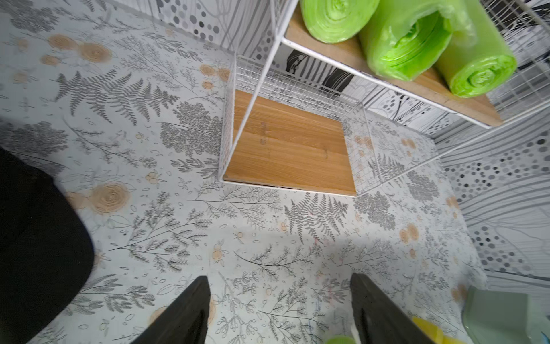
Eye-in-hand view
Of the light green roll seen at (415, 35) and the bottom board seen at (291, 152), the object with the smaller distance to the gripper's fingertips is the light green roll.
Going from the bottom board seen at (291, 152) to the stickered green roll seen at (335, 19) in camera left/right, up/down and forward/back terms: 1.0 cm to the right, 5.2 cm up and 26.9 cm back.
